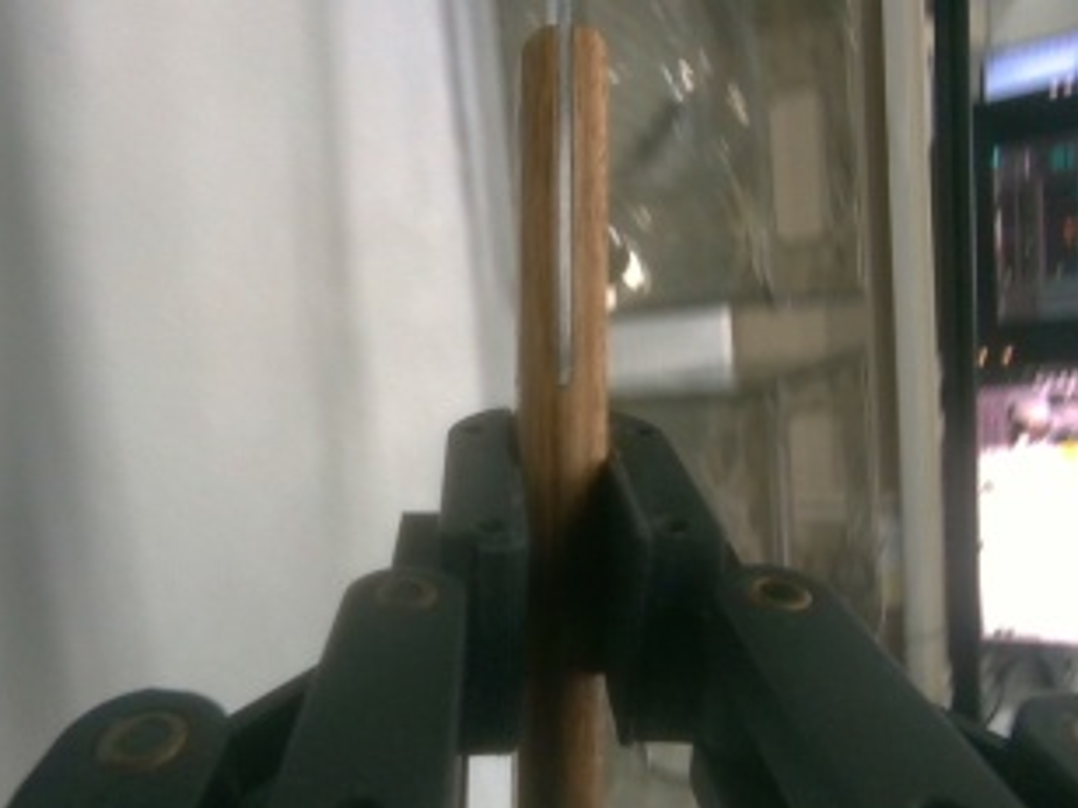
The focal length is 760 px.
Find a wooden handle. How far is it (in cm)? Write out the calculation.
Location: (561, 410)
Opposite edges: (519, 433), (607, 433)
Apparent size = 607 - 519 = 88 px
Physical size ~ 1.0 cm
Depth = focal length * physical size / apparent size = 760 * 1.0 / 88 = 8.6 cm
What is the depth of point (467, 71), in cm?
22.3
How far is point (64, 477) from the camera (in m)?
0.120
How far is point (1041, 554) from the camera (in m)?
1.896
